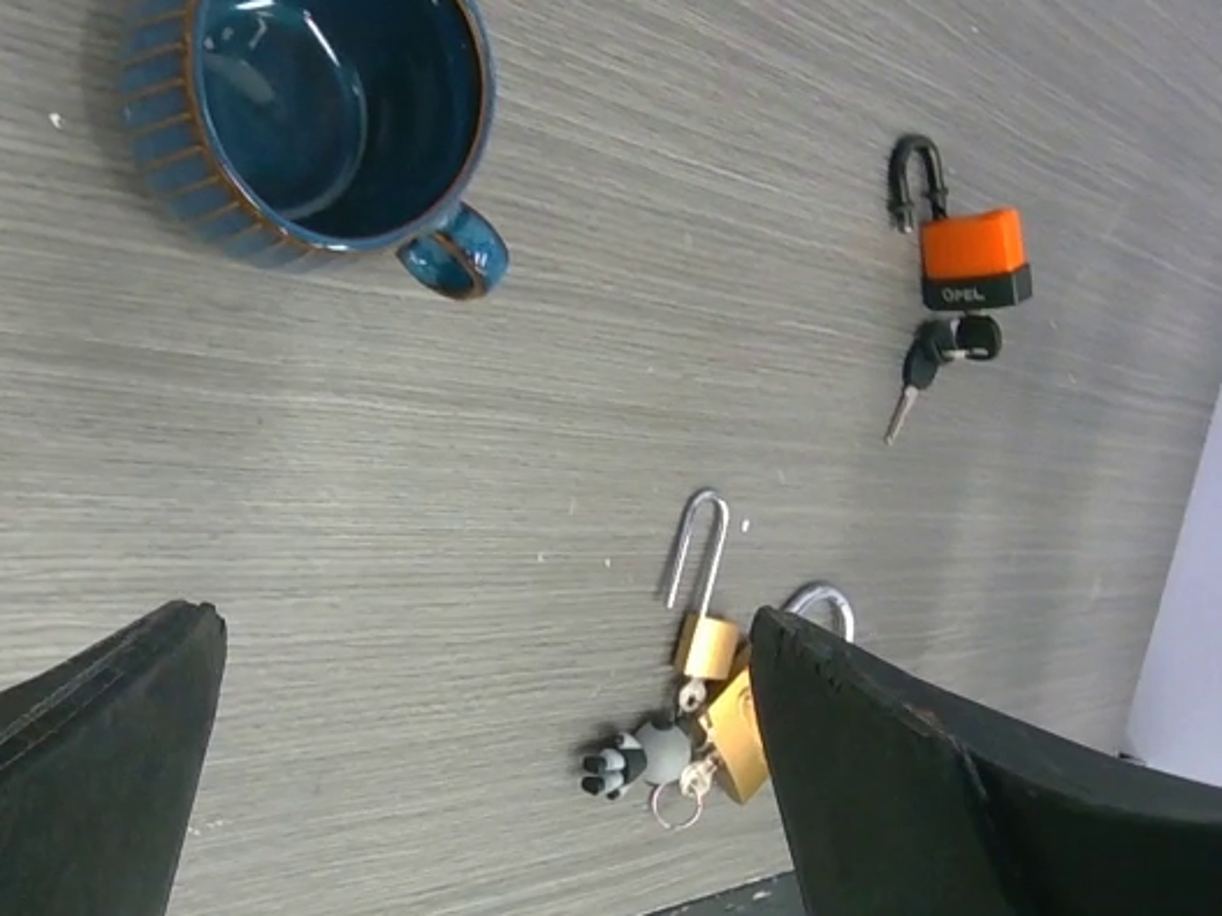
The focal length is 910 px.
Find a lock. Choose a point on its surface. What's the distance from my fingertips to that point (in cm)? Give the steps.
Where the fingertips would meet: at (484, 615), depth ≈ 14.9 cm
Lock: at (975, 267), depth ≈ 41.8 cm
Ahead = object depth - fingertip depth = 41.8 - 14.9 = 26.9 cm
Right of the fingertips ≈ 22.1 cm
Down from the fingertips ≈ -12.7 cm
Distance = √(ahead² + right² + down²) = √(26.9² + 22.1² + (-12.7)²) = 37.1 cm
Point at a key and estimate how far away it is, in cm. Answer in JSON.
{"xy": [924, 360], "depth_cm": 45.1}
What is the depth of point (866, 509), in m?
0.458
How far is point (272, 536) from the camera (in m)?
0.284
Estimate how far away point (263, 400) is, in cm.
27.2
